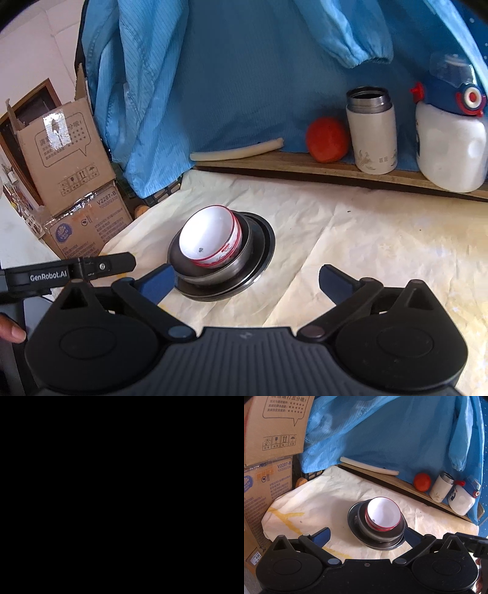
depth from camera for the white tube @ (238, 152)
41.7 centimeters.
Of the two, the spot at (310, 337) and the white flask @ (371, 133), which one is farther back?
The white flask @ (371, 133).
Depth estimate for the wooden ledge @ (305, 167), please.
33.1 centimeters.
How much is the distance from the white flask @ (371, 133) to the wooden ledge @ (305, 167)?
12.5 centimeters.
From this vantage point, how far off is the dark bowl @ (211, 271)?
26.2 centimeters.
